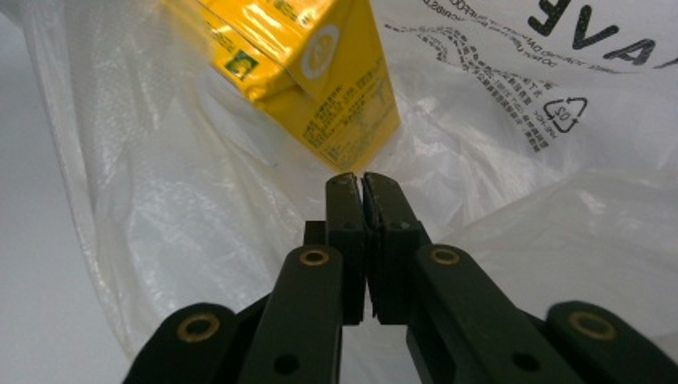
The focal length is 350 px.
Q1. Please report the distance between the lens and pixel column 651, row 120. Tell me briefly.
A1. It's about 14.7 centimeters away.

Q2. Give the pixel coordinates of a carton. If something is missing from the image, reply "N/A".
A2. column 311, row 72

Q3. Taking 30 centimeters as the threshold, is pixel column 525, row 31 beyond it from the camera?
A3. no

